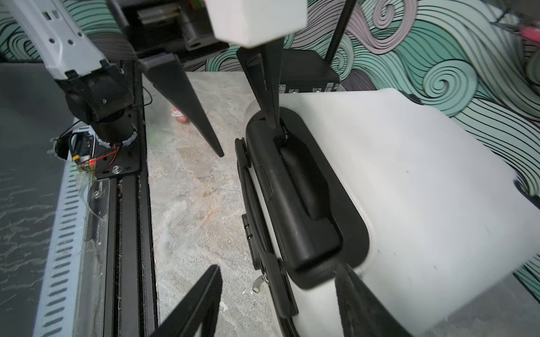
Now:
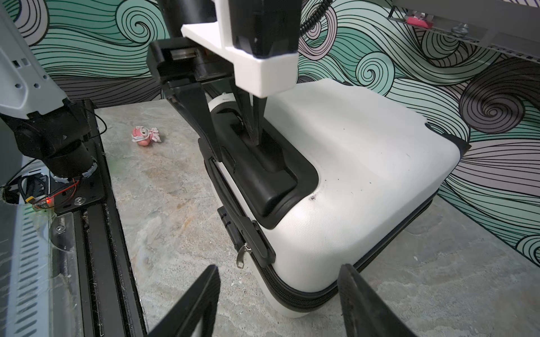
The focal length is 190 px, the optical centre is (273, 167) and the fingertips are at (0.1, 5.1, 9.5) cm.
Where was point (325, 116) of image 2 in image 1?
[385, 143]
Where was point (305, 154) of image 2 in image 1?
[355, 202]
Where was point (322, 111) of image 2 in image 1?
[382, 135]
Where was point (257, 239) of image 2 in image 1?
[280, 285]
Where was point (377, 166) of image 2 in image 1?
[446, 244]
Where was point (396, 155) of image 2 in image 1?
[473, 227]
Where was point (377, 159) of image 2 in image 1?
[448, 231]
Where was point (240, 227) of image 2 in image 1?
[264, 263]
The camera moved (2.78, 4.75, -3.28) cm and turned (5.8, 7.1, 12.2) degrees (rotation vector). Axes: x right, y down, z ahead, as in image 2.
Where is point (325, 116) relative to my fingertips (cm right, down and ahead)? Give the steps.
In image 1: (385, 143)
Lens distortion: small
Without the rotation = (385, 143) rotated by (-5.8, -7.1, -12.2) degrees = (349, 144)
Parallax in y = 144 − 116 = 28 px
Pixels from centre = 144 − 167 = -23 px
Depth = (focal length × move down − pixels from centre × move ahead) / parallax = (190 × 4.75 − (-23) × (-3.28)) / 28 = (902.5 − 75.44) / 28 = 827.06 / 28 = 29.5 cm
Right of the camera ≈ 8.1 cm
Down from the camera ≈ -7.4 cm
From the fingertips = (right, down, depth) − fingertips = (8.1, -7.4, 29.5) − (0.1, 5.1, 9.5) = (8.0, -12.5, 20.0) cm
Between the fingers? no
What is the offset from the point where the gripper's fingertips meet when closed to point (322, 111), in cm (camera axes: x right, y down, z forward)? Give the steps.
In image 1: (382, 135)
Lens distortion: small, but non-square pixels can throw off triangulation
Depth ≈ 29.4 cm
Right of the camera ≈ 7.5 cm
Down from the camera ≈ -8.1 cm
From the fingertips = (right, down, depth) − fingertips = (7.5, -8.1, 29.4) − (0.1, 5.1, 9.5) = (7.4, -13.2, 19.9) cm
Between the fingers? no
